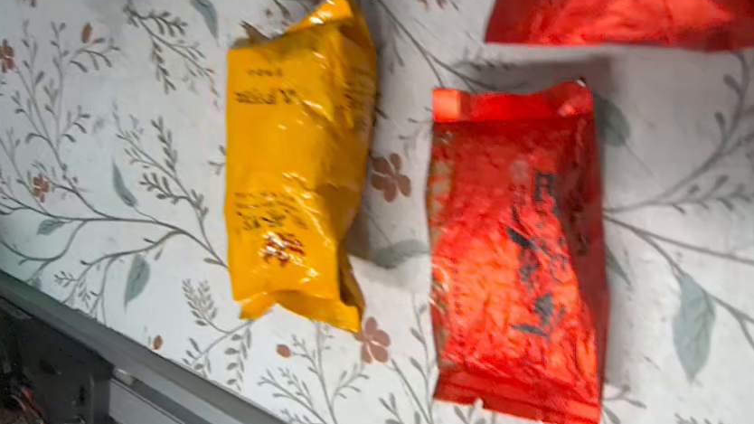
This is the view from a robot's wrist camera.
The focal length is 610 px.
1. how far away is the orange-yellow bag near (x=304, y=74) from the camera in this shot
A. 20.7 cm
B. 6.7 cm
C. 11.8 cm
A
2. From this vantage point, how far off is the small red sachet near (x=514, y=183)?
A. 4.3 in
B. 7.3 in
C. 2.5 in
B
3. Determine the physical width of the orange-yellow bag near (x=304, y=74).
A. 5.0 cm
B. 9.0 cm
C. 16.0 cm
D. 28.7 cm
A
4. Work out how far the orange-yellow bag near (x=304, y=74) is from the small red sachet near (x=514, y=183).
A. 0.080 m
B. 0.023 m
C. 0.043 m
A
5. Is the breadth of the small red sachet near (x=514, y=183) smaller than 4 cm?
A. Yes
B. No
B
